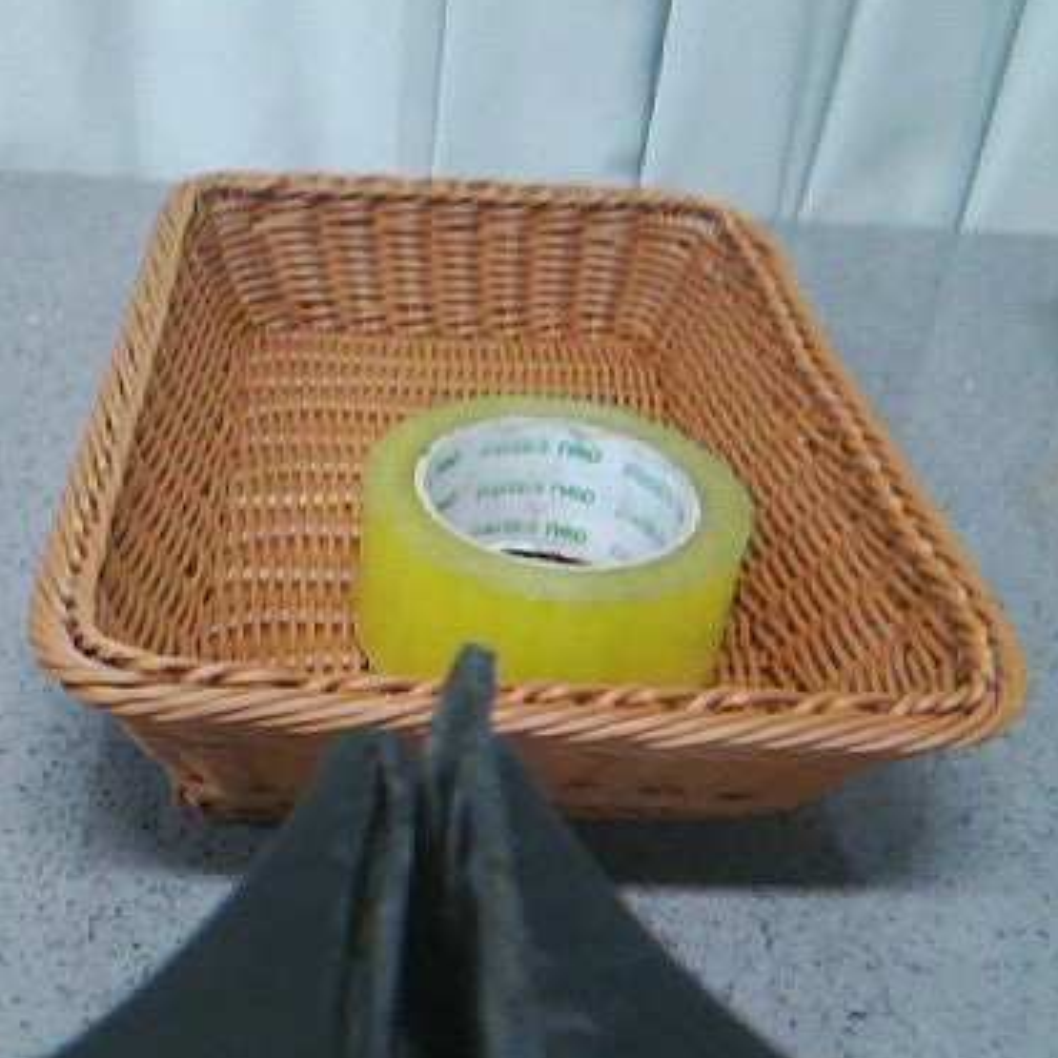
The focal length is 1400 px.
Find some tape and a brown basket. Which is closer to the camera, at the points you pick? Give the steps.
Tape: pixel (556, 533), depth ≈ 43.6 cm
Brown basket: pixel (307, 313), depth ≈ 59.5 cm
Depths: 43.6 < 59.5
Answer: tape
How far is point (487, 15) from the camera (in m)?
0.72
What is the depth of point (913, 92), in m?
0.76
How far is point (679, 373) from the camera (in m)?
0.56
